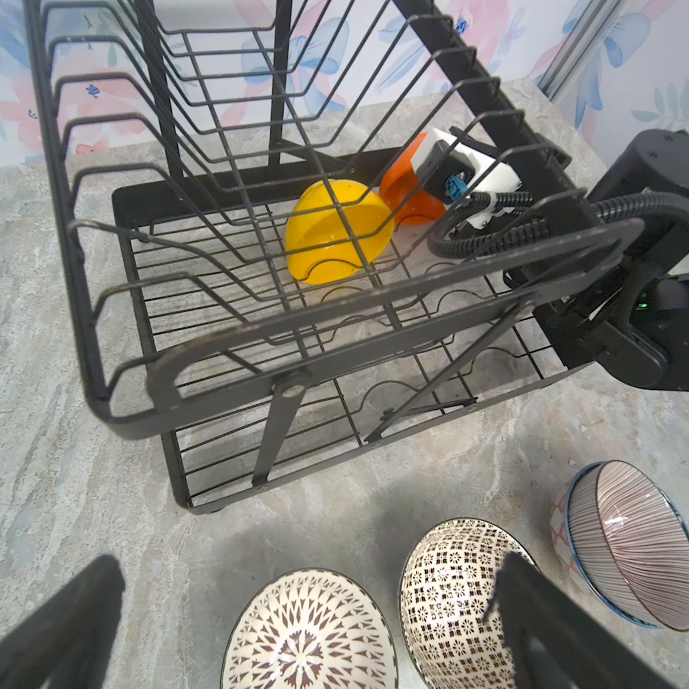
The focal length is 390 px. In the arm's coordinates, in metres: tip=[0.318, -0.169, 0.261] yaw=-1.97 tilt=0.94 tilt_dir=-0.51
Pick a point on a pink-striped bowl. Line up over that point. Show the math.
Pink-striped bowl: at (630, 544)
Going straight down, the gripper lands at: (261, 567)
Error right in the image ≈ 0.329 m
Error up in the image ≈ 0.013 m
Image right, in the arm's axes = (cos(yaw), sin(yaw)) = (cos(-1.97), sin(-1.97)) = (-0.389, -0.921)
Image up, in the arm's axes = (-sin(yaw), cos(yaw)) = (0.921, -0.389)
Move = error right × image right + error up × image up = 0.329 × (-0.389, -0.921) + 0.013 × (0.921, -0.389) = (-0.116, -0.308) m
Goal = tip + move = (0.318, -0.169) + (-0.116, -0.308) = (0.202, -0.477) m
Distance to move = √((-0.116)² + (-0.308)²) = 0.329 m
Lined up already (within 0.02 m)? 0.329 ≥ 0.02, so no
